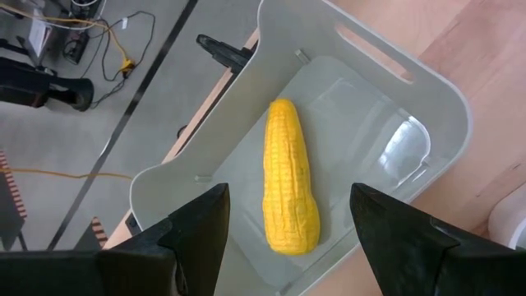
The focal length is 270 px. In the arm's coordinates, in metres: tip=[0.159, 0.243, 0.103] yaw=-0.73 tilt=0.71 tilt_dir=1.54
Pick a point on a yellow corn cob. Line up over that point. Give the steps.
Yellow corn cob: pixel (288, 176)
Spot straight below the gripper: (349, 196)
Offset right in the image ≈ -0.037 m
Offset up in the image ≈ 0.015 m
Image right, in the arm's axes = (cos(yaw), sin(yaw)) = (cos(-0.73), sin(-0.73)) = (0.745, -0.667)
Image up, in the arm's axes = (-sin(yaw), cos(yaw)) = (0.667, 0.745)
Move = offset right × image right + offset up × image up = -0.037 × (0.745, -0.667) + 0.015 × (0.667, 0.745) = (-0.018, 0.036) m
New position = tip + move = (0.159, 0.243) + (-0.018, 0.036) = (0.141, 0.279) m
Distance to move = √((-0.018)² + 0.036²) = 0.040 m
Lined up before moving (within 0.02 m)? 0.040 ≥ 0.02, so no
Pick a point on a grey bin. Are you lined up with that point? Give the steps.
Grey bin: pixel (427, 108)
Spot straight below the gripper: (349, 196)
Offset right in the image ≈ 0.056 m
Offset up in the image ≈ 0.050 m
Image right, in the arm's axes = (cos(yaw), sin(yaw)) = (cos(-0.73), sin(-0.73)) = (0.745, -0.667)
Image up, in the arm's axes = (-sin(yaw), cos(yaw)) = (0.667, 0.745)
Move = offset right × image right + offset up × image up = 0.056 × (0.745, -0.667) + 0.050 × (0.667, 0.745) = (0.075, 0.000) m
New position = tip + move = (0.159, 0.243) + (0.075, 0.000) = (0.234, 0.243) m
Distance to move = √(0.075² + 0.000²) = 0.075 m
Lined up (within 0.02 m)? 0.075 ≥ 0.02, so no
